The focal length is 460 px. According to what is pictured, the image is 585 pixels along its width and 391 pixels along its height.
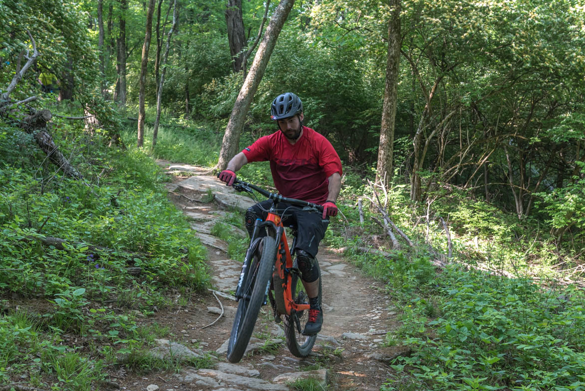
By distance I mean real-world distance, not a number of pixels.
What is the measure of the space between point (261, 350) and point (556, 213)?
1038cm

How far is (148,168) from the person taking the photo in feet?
33.7

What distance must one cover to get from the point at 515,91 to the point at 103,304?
13041 millimetres

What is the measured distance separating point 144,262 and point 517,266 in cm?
697

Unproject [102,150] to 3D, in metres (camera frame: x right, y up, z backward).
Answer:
(-3.70, 0.87, -9.02)

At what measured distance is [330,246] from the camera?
365 inches

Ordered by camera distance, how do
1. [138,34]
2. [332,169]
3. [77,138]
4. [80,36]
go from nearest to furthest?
[332,169], [77,138], [80,36], [138,34]

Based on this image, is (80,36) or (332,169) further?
(80,36)

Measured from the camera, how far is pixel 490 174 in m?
16.7

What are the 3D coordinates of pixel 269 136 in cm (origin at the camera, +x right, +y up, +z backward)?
(-21, 52, -412)

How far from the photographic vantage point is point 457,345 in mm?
4104

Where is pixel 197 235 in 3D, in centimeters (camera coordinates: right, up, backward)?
(-160, -67, -774)

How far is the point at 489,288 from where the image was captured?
548 cm

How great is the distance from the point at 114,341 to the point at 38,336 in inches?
21.6

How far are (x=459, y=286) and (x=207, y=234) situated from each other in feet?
14.2

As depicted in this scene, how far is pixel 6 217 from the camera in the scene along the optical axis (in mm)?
4501

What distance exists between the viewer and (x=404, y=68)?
15366 millimetres

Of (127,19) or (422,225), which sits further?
(127,19)

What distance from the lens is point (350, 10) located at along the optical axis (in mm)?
12058

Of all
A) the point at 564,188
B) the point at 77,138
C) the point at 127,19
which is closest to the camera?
the point at 77,138

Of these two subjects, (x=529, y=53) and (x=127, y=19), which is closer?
(x=529, y=53)

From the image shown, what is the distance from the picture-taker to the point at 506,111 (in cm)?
1450

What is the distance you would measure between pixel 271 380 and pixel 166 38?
82.7 feet
